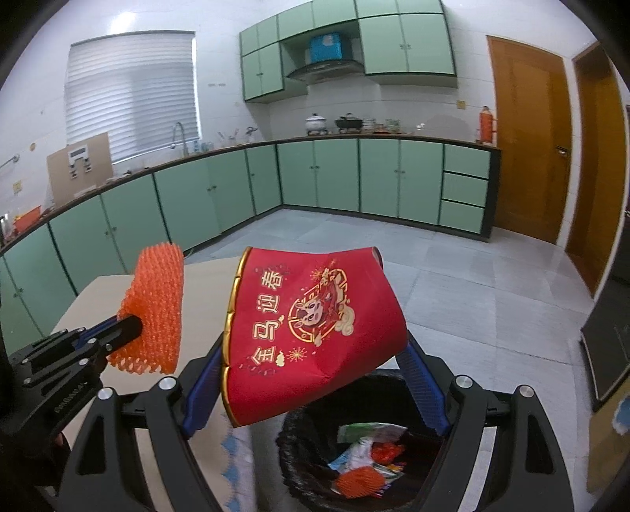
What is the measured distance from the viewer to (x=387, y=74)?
150.6 centimetres

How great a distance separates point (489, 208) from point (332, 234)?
133.0 cm

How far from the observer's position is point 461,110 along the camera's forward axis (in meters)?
1.635

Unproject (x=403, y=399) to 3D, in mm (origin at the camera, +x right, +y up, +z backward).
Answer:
(194, -293, -458)

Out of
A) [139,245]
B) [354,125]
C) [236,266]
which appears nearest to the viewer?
[236,266]

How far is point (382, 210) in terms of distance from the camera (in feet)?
6.797

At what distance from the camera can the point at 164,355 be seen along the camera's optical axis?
12.8 cm

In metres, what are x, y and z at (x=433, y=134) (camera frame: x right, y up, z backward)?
(1.154, 1.321, -1.920)

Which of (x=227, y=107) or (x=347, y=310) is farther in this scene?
(x=227, y=107)

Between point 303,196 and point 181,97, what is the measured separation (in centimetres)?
174.8

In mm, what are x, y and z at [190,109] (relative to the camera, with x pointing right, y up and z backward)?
(-1303, 1648, -1864)

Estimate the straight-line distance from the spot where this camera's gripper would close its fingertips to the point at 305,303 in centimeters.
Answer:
3.4

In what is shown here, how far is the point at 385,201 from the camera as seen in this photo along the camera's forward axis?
2017 mm

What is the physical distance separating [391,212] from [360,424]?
6.125 ft

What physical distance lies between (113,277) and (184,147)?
6.208 feet

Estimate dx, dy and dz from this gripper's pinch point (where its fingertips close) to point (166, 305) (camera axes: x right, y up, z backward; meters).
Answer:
(-0.107, 0.010, -0.018)

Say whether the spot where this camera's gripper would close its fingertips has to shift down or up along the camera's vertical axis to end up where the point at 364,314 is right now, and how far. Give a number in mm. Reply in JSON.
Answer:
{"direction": "up", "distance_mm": 19}

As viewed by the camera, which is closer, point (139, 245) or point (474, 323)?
point (474, 323)

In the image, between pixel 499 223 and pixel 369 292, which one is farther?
pixel 499 223

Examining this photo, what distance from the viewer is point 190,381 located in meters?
0.073

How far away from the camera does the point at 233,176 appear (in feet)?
6.525

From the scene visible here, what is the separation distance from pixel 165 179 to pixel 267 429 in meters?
1.723

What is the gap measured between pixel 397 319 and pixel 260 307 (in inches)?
2.28

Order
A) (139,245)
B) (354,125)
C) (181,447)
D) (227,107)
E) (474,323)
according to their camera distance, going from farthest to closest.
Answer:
(227,107), (354,125), (139,245), (474,323), (181,447)

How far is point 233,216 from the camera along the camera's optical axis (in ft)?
6.907

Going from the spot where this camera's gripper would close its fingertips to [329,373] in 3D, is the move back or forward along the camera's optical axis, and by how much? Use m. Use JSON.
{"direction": "back", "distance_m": 0.044}

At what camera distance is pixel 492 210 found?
1.508 meters
